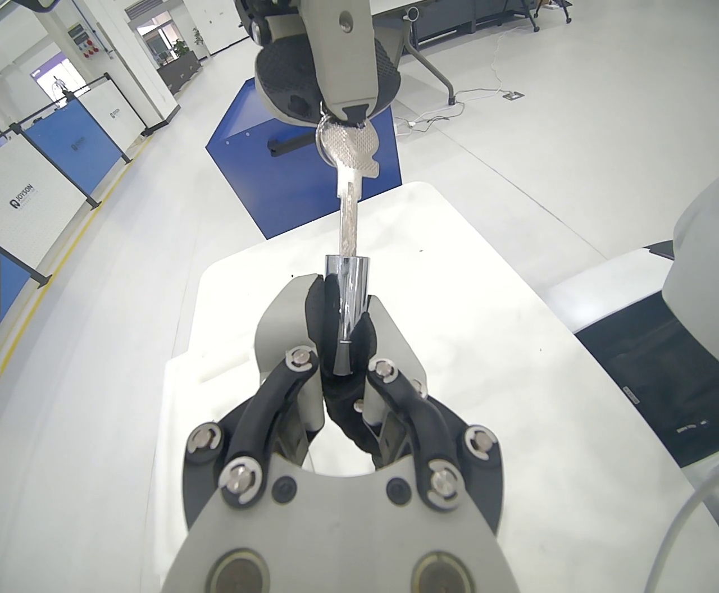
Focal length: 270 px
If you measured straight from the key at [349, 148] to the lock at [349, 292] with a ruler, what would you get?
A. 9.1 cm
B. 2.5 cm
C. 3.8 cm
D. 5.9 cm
D
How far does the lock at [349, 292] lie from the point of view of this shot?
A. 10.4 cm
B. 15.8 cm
A
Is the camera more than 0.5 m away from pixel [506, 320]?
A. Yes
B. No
B
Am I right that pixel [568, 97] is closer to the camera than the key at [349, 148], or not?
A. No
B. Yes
A
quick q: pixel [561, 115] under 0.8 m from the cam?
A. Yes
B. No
B
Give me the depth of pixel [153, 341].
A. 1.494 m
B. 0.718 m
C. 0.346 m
A
